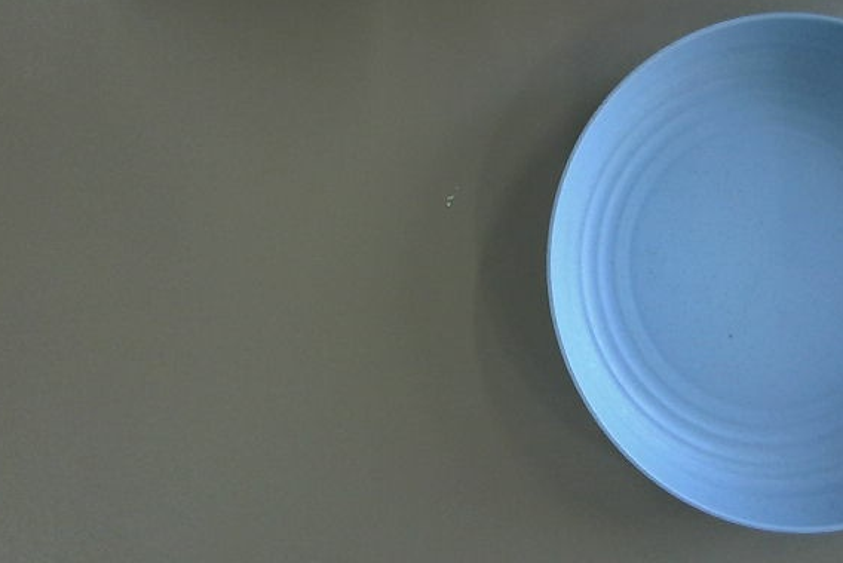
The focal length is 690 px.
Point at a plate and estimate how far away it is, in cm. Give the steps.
Pixel: (729, 228)
Opposite edges: (726, 23), (726, 519)
Apparent size = 519 - 23 = 496 px
True size ~ 21.5 cm
Depth = focal length * true size / apparent size = 690 * 21.5 / 496 = 29.9 cm
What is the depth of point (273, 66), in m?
0.317
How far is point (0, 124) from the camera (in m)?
0.307
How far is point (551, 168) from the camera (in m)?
0.324
